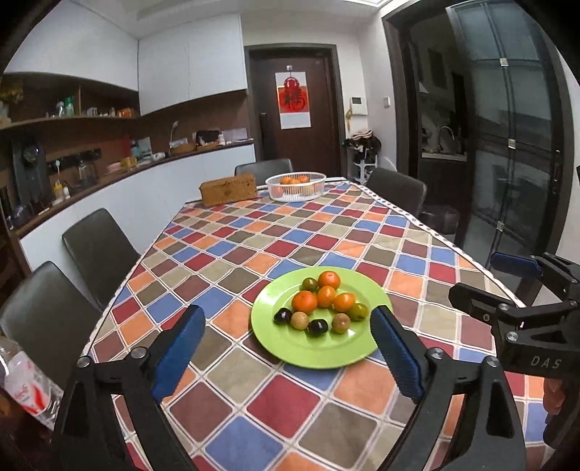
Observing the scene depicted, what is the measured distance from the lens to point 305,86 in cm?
201.0

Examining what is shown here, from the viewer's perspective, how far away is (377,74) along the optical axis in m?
1.581

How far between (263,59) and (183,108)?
3.381 ft

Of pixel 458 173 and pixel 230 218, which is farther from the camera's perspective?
pixel 458 173

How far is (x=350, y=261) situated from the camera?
0.479m

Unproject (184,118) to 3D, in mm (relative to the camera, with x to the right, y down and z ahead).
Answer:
(-1038, -1287, 1797)

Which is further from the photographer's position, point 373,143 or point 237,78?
point 373,143

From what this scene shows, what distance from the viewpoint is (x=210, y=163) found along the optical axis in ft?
6.026

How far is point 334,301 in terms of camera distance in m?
0.342

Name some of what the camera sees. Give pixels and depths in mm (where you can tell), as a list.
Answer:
- plastic bottle (25, 388)
- green plate (290, 347): 284 mm
- white basket (295, 186): 835 mm
- wicker box (228, 188): 949 mm

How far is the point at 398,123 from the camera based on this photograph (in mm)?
1580

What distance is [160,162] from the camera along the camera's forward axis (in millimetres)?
1712

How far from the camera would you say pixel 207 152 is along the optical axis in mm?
1787

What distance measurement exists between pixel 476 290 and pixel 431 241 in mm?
490

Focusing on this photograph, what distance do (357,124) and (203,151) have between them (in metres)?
1.635

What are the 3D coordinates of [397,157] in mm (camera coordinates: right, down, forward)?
(1005, -821, 1757)

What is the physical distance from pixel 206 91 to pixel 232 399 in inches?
82.39

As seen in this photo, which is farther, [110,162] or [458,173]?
[458,173]
